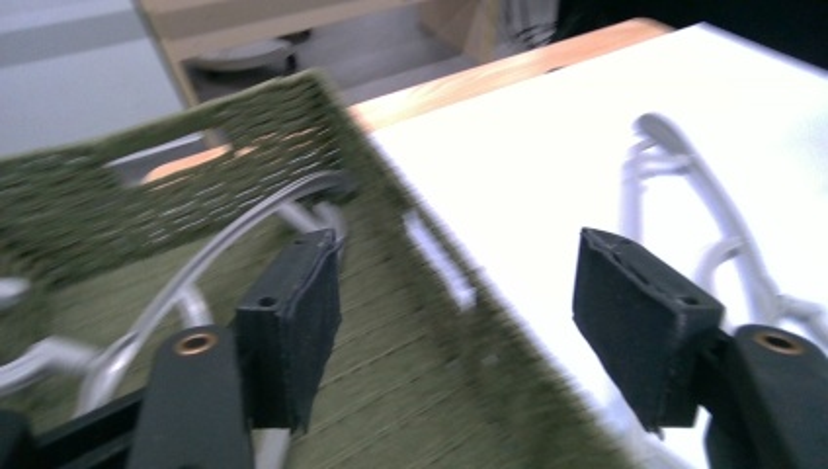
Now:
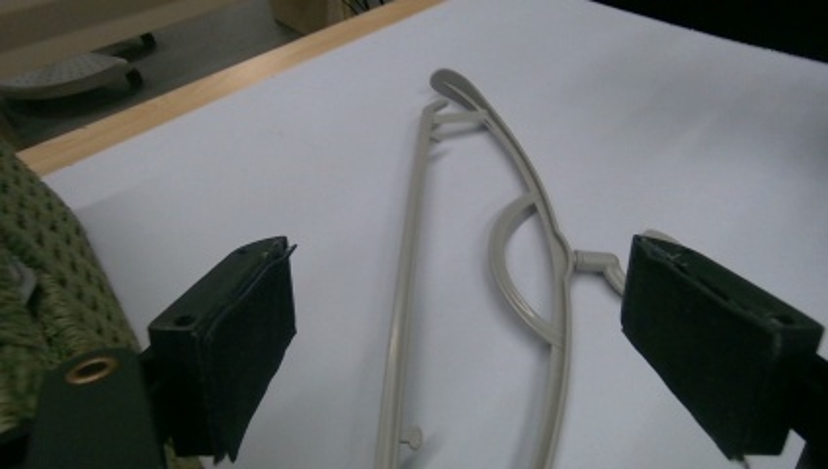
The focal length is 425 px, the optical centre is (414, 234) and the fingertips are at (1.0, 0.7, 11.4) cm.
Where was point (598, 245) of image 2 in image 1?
[804, 293]
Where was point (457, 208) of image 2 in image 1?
[664, 239]
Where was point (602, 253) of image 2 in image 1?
[806, 301]
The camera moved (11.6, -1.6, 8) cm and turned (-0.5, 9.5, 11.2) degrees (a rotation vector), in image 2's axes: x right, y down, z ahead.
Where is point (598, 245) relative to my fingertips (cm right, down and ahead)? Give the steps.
Match in image 1: (804, 293)
Lens distortion: small
Without the rotation = (804, 293) rotated by (0.5, -9.5, -11.2) degrees = (694, 221)
Parallax in x = 694 - 598 = 96 px
Pixels from centre = 694 - 414 = 280 px
Depth = (focal length · move right - pixels from centre · move ahead) / parallax = (425 · 11.6 - 280 · 8) / 96 = (4930 - 2240) / 96 = 2690 / 96 = 28.0 cm
Right of the camera = (x - centre x) · depth / focal length = (598 - 414) · 28.0 / 425 = 12.1 cm
Down from the camera = (y - centre y) · depth / focal length = (245 - 234) · 28.0 / 425 = 0.7 cm
From the fingertips = (right, down, depth) - fingertips = (12.1, 0.7, 28.0) - (1.0, 0.7, 11.4) = (11.1, 0.0, 16.6) cm
Between the fingers? no
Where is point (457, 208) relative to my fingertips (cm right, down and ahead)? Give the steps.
Match in image 1: (664, 239)
Lens distortion: small
Without the rotation = (664, 239) rotated by (0.5, -9.5, -11.2) degrees = (574, 197)
Parallax in x = 574 - 457 = 117 px
Pixels from centre = 574 - 414 = 160 px
Depth = (focal length · move right - pixels from centre · move ahead) / parallax = (425 · 11.6 - 160 · 8) / 117 = (4930 - 1280) / 117 = 3650 / 117 = 31.2 cm
Right of the camera = (x - centre x) · depth / focal length = (457 - 414) · 31.2 / 425 = 3.2 cm
Down from the camera = (y - centre y) · depth / focal length = (208 - 234) · 31.2 / 425 = -1.9 cm
From the fingertips = (right, down, depth) - fingertips = (3.2, -1.9, 31.2) - (1.0, 0.7, 11.4) = (2.2, -2.6, 19.8) cm
Between the fingers? no
